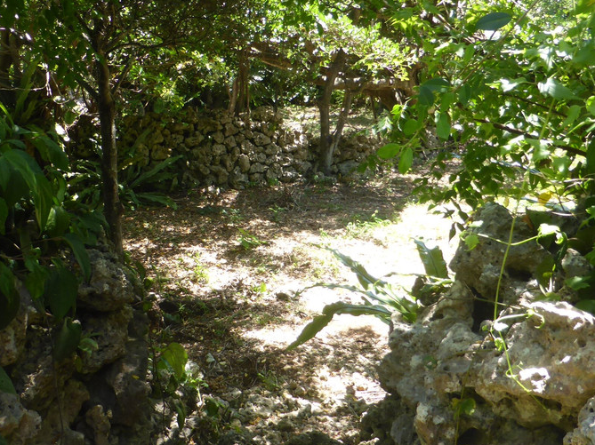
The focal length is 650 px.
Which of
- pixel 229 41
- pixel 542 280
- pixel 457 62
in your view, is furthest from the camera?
pixel 229 41

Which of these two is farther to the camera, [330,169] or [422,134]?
[330,169]

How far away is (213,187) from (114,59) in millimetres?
4238

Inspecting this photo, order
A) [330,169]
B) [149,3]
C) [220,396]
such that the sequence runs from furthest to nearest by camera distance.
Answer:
[330,169]
[149,3]
[220,396]

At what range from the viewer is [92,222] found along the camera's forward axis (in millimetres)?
2541

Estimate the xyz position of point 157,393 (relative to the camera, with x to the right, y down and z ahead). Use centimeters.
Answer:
(-63, 77, 289)

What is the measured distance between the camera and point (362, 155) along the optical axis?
11.3 m

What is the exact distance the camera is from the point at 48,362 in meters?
2.14

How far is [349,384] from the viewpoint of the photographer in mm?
3985

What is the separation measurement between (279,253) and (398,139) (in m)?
4.30

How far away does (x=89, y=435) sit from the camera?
2327mm

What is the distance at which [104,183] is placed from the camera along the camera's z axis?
4.33 meters

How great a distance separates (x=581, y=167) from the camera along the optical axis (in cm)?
241

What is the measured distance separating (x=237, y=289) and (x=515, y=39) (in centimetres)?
365

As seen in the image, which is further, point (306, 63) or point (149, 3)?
point (306, 63)

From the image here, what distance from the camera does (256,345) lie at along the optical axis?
14.5 feet

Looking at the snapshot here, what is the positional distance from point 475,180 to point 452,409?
0.84 m

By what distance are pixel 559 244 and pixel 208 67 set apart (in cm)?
596

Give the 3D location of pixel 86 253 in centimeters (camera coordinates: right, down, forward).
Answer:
(-72, 11, 219)

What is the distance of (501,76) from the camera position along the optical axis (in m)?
1.75

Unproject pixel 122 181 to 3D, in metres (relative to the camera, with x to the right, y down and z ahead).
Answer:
(-2.24, -0.52, 8.17)

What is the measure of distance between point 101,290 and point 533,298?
155 centimetres

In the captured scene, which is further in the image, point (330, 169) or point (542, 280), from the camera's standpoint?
point (330, 169)
